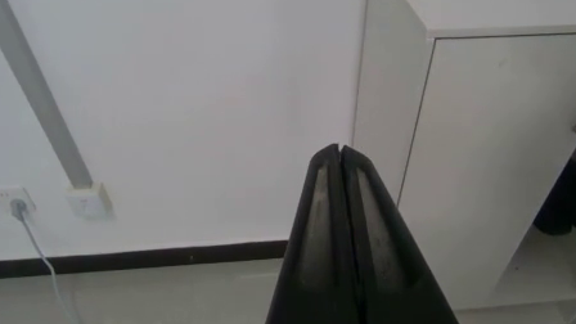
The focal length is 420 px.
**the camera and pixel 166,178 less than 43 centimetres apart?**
No.

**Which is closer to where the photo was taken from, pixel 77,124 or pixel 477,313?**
Pixel 77,124.

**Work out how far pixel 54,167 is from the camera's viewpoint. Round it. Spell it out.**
Eighty-three centimetres.

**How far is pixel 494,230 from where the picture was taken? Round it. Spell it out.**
Sixty-five centimetres.

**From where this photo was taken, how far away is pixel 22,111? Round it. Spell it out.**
Seventy-five centimetres.

